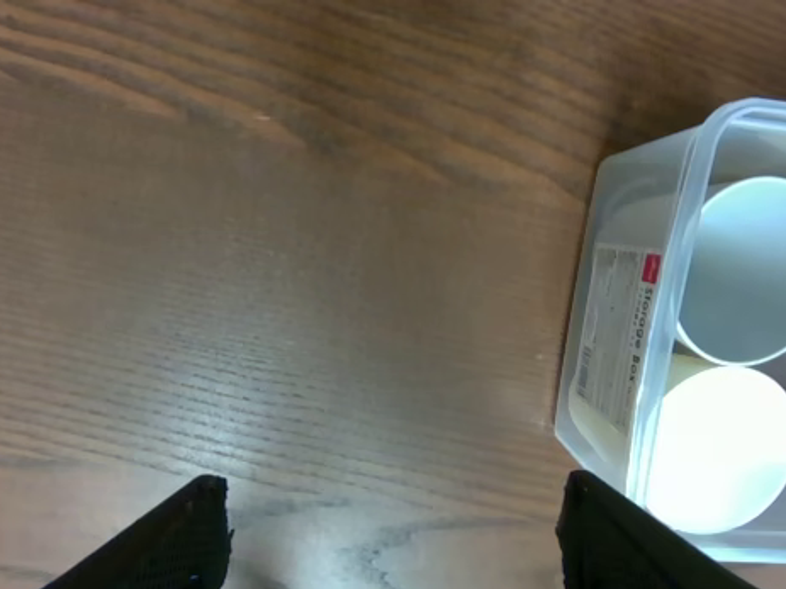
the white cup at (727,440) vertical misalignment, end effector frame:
80 mm down
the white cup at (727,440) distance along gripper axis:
113 mm
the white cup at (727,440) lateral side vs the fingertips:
right
